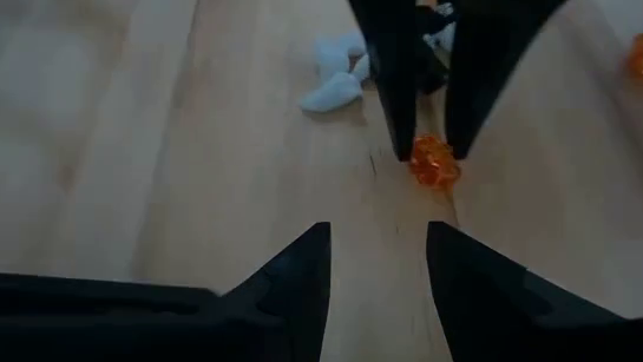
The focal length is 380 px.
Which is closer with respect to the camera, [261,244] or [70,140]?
[261,244]

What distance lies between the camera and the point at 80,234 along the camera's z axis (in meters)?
0.182

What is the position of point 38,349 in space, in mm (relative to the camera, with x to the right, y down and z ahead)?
(-27, 16, 39)

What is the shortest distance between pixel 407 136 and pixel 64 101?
0.676 feet

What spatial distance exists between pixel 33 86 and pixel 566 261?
29.9 centimetres

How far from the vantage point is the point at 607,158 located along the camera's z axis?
0.151 meters

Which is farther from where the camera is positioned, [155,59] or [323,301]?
[155,59]

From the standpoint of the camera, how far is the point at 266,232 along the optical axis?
0.541 ft

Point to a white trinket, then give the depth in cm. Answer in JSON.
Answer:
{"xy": [339, 81], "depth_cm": 18.8}

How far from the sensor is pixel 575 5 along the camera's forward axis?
0.194 meters

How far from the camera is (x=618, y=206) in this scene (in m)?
0.141

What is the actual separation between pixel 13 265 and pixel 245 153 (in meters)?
0.114

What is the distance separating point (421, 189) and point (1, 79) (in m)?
0.270

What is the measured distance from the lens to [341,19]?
0.222 meters

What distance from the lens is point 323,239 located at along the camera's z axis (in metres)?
0.093

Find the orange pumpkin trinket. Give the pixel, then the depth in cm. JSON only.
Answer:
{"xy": [435, 164], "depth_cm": 14.6}

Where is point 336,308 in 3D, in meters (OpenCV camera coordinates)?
(0.006, 0.047, 0.144)

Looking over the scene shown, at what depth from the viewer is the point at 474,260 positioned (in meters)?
0.080

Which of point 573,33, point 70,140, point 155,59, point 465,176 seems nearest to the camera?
point 465,176
